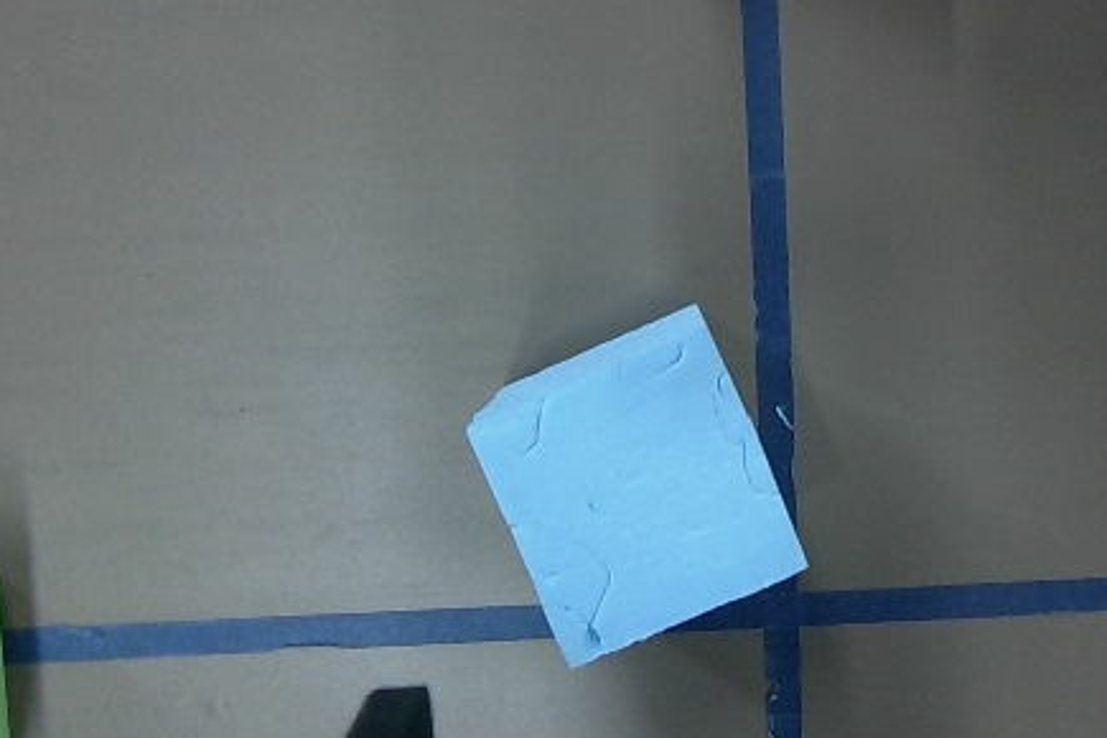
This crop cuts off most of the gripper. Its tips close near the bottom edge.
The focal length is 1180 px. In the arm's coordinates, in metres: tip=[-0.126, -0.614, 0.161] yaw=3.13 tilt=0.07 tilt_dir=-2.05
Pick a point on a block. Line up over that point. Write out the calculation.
Block: at (640, 484)
Spot straight below the gripper: (737, 515)
Offset right in the picture ≈ -0.022 m
Offset up in the picture ≈ 0.008 m
Picture right, in the arm's axes = (cos(yaw), sin(yaw)) = (cos(3.13), sin(3.13)) = (-1.000, 0.012)
Picture up, in the arm's axes = (-sin(yaw), cos(yaw)) = (-0.012, -1.000)
Move = offset right × picture right + offset up × picture up = -0.022 × (-1.000, 0.012) + 0.008 × (-0.012, -1.000) = (0.022, -0.008) m
Goal = tip + move = (-0.126, -0.614) + (0.022, -0.008) = (-0.104, -0.622) m
Length of the move = √(0.022² + (-0.008)²) = 0.023 m
Lined up before moving (within 0.02 m)? 0.023 ≥ 0.02, so no
